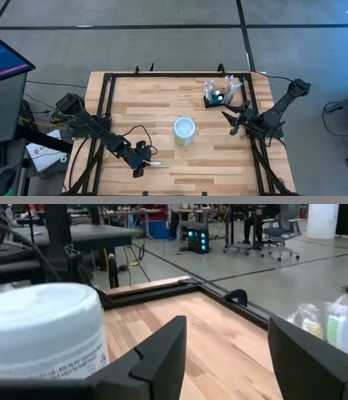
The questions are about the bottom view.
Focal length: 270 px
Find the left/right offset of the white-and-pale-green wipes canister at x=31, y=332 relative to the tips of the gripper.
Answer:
13.8 cm left
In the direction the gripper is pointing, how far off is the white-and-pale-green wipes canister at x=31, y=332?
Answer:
Roughly 7.4 cm
